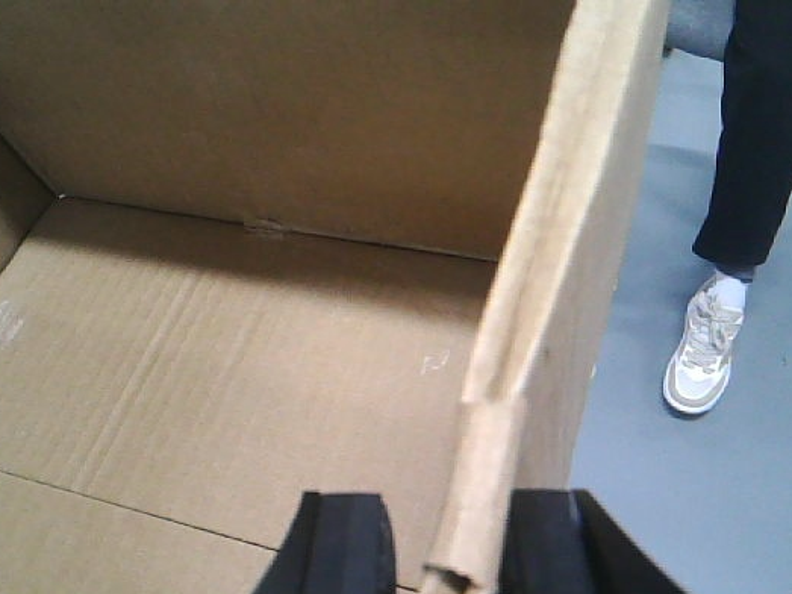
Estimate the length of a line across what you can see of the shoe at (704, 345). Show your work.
Physical span ≈ 7.3 cm
Edges: (681, 338), (732, 355)
Apparent span = √((732 - 681)² + (355 - 338)²) = 54 px
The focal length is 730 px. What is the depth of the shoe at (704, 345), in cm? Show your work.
Distance from the camera = focal length · physical span / apparent span = 730 · 7.3 / 54 = 98.7 cm
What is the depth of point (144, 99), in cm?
31.5
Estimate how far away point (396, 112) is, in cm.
28.3
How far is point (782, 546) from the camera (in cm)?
100.1
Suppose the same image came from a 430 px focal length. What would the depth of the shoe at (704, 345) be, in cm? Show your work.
Distance from the camera = focal length · physical span / apparent span = 430 · 7.3 / 54 = 58.1 cm
